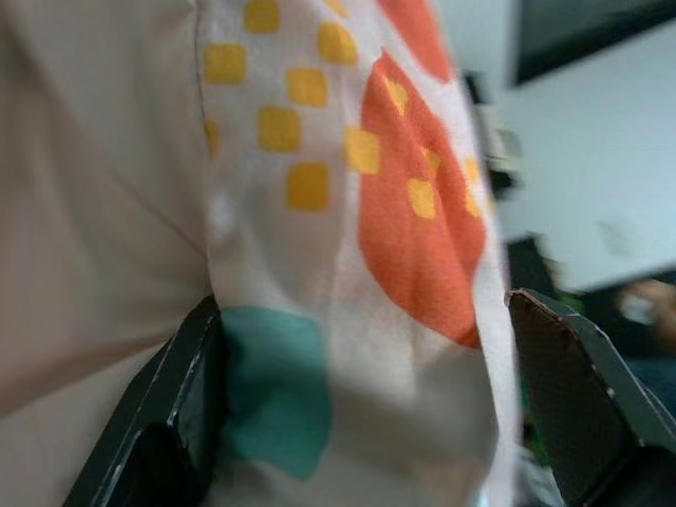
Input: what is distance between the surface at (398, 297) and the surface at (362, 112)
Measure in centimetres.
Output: 4.1 cm.
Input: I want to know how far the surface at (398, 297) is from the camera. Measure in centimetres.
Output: 9.1 cm.
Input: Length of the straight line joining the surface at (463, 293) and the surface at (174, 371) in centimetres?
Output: 6.4 cm.
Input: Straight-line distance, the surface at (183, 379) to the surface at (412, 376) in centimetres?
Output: 4.4 cm.
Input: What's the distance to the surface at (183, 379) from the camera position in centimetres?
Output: 7.2 cm.
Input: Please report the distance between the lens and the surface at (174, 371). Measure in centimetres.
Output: 7.4 cm.
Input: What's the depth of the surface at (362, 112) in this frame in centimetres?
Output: 9.3 cm.
